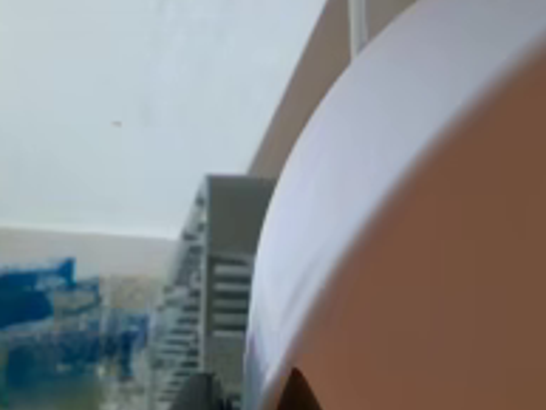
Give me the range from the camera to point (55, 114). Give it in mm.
1009 millimetres.
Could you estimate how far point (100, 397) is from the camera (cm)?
Somewhere near 127.7 centimetres.
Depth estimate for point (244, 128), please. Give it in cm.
Maybe 103.9 centimetres.
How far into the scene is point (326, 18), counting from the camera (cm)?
80.7 centimetres, roughly.
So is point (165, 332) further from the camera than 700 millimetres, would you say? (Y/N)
Y
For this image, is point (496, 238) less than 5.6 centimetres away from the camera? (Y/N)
N
